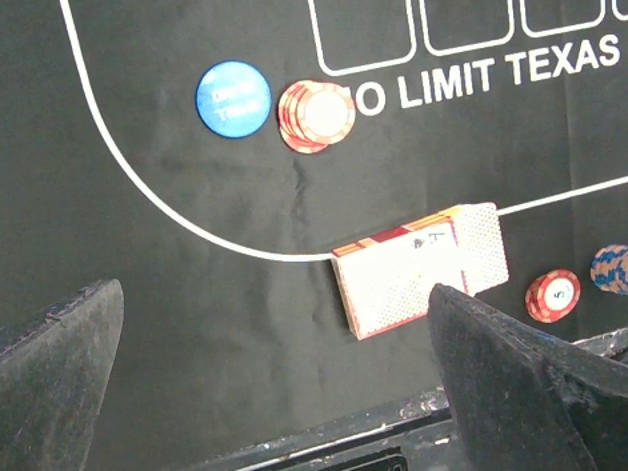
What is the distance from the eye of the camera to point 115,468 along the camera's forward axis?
1.218 ft

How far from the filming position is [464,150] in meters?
0.396

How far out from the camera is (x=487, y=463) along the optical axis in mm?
112

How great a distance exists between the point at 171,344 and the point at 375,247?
159mm

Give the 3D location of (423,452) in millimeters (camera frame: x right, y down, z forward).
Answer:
(92, 183, 446)

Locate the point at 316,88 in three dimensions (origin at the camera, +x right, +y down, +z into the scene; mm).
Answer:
(1, -96, 340)

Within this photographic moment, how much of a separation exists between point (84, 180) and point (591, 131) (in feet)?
1.253

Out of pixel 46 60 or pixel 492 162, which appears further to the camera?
pixel 492 162

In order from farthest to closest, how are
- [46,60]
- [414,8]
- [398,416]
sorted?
[398,416]
[414,8]
[46,60]

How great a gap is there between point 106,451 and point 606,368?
0.366 metres

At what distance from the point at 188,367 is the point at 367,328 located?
0.131 metres

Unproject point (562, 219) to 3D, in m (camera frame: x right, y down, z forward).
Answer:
(0.200, -0.013, 0.433)

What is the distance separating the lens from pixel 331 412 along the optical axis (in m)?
0.411

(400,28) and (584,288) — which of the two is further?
(584,288)

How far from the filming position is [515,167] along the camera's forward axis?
41.1 cm

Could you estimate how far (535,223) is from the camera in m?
0.427

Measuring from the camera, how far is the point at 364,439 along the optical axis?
1.408ft

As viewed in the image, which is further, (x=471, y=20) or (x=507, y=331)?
(x=471, y=20)

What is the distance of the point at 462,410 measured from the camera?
12.7 cm

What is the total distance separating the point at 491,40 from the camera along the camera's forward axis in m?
0.384

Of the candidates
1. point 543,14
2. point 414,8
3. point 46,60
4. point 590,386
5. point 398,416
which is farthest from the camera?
point 398,416

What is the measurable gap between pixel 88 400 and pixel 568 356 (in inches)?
4.10

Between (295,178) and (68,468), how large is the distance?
0.272 meters
